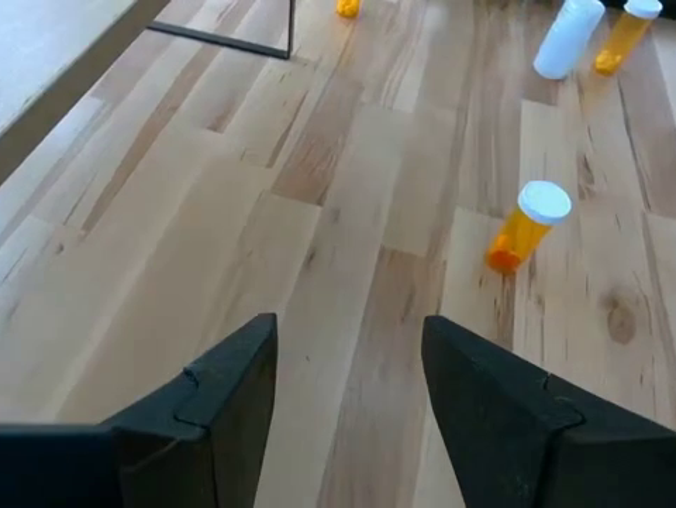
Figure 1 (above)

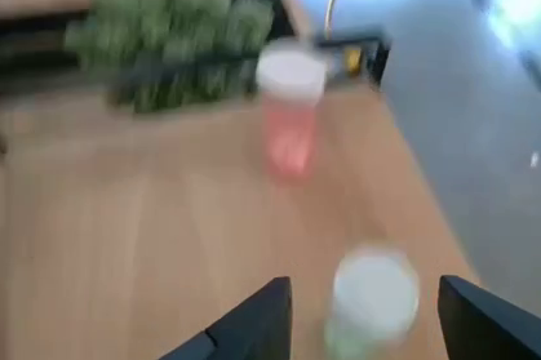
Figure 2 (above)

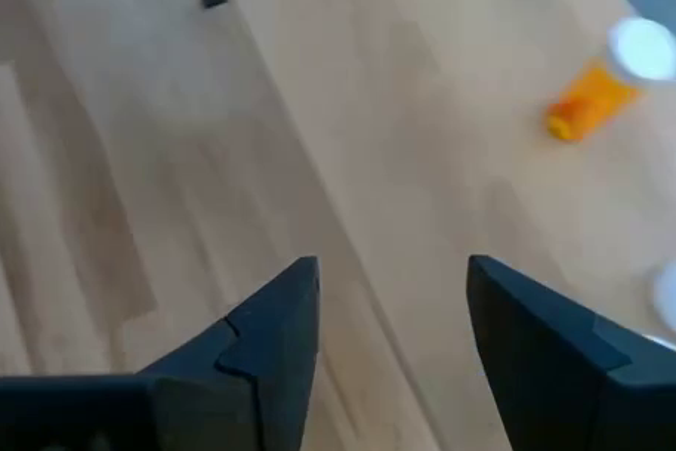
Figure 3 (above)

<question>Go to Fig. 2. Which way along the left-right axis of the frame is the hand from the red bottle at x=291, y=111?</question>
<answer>Right</answer>
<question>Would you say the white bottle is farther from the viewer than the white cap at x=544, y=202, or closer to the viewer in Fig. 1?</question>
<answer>Farther</answer>
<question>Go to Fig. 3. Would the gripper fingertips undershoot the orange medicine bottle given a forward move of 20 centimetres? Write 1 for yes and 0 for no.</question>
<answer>0</answer>
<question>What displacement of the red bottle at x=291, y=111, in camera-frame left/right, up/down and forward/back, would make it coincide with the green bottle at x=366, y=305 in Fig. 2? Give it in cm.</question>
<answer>Right by 2.7 centimetres, down by 7.1 centimetres and back by 5.7 centimetres</answer>
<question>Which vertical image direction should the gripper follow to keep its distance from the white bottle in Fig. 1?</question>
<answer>Down</answer>
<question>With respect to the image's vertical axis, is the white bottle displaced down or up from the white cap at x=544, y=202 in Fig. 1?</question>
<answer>Up</answer>
